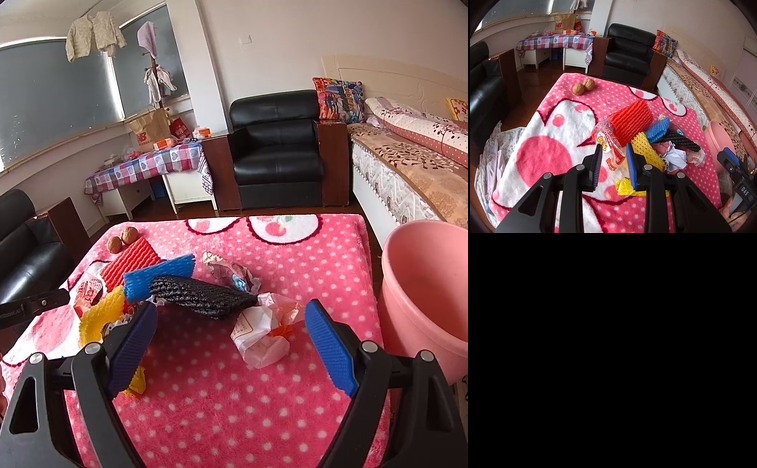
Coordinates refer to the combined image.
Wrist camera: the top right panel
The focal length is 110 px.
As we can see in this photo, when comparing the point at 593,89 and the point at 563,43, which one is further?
the point at 563,43

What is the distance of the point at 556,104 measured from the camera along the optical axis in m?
0.24

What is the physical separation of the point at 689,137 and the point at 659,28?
6.305 ft

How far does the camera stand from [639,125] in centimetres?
20.7

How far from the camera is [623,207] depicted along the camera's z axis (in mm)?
130

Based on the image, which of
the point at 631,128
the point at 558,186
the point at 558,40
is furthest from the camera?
the point at 558,40

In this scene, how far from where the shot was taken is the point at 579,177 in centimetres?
6.7

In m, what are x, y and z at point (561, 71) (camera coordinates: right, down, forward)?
(-0.749, -0.665, 1.350)

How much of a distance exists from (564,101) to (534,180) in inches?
7.45

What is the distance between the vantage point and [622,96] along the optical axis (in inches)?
12.80

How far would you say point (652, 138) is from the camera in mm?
181

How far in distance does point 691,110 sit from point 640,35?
157.5 centimetres

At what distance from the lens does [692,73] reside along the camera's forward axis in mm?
961

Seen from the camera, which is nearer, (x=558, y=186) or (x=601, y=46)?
(x=558, y=186)

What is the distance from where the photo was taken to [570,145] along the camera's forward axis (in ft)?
0.61

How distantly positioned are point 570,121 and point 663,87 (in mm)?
1257

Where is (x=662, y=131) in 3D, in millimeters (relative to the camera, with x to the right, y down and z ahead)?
(83, 22, 174)
